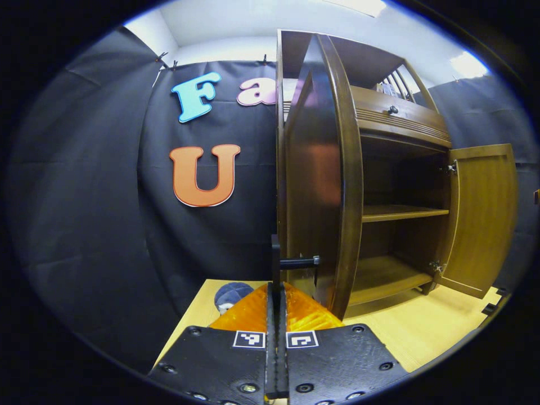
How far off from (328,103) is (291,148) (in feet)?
0.513

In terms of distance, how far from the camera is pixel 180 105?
0.672 m

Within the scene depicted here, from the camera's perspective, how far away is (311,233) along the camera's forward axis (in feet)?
0.692

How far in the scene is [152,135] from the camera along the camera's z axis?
63.6 cm

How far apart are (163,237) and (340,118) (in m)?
0.829

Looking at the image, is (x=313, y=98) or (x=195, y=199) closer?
(x=313, y=98)

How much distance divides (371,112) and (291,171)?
268 mm

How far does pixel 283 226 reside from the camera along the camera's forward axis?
0.355 m

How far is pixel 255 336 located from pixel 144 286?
77.5cm

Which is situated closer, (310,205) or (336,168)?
(336,168)

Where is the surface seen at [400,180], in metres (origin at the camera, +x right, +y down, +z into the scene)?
(0.555, -0.109, 0.621)

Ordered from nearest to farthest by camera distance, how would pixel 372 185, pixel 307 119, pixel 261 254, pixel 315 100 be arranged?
pixel 315 100
pixel 307 119
pixel 372 185
pixel 261 254

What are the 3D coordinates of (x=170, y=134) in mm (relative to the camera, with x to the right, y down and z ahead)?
(-455, -351, 672)

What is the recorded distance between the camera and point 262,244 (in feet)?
2.519

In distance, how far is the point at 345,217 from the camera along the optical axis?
0.446 ft

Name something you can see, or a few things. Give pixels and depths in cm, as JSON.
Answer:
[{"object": "blue plush toy", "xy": [232, 295], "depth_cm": 29.8}]

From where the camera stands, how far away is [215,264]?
29.45 inches

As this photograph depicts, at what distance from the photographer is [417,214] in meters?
0.346
